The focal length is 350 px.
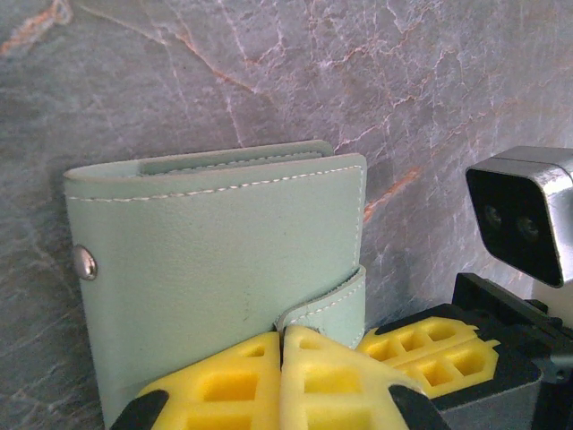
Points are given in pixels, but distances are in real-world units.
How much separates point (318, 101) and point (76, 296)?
8.1cm

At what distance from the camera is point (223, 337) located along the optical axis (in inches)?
3.06

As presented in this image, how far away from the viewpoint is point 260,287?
3.20 inches

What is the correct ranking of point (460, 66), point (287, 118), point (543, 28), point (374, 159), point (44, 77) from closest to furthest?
point (44, 77) < point (287, 118) < point (374, 159) < point (460, 66) < point (543, 28)

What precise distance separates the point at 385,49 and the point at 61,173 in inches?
4.19

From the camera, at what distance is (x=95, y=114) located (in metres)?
0.068

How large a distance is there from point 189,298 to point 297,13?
0.254ft

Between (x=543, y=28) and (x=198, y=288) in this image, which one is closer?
(x=198, y=288)

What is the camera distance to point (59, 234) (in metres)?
0.069

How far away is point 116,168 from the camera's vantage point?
2.79 inches

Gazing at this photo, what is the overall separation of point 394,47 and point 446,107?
49mm

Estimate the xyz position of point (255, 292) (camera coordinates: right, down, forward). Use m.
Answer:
(-0.006, 0.018, 0.081)

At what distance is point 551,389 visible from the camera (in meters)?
0.113

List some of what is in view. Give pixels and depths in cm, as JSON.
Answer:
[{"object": "card holder", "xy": [214, 260], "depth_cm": 7.2}]

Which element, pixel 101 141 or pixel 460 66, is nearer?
pixel 101 141

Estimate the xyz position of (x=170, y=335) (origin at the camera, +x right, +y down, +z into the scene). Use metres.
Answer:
(-0.022, 0.024, 0.070)

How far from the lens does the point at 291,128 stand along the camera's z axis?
0.101 m

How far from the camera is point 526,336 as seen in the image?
12.3cm
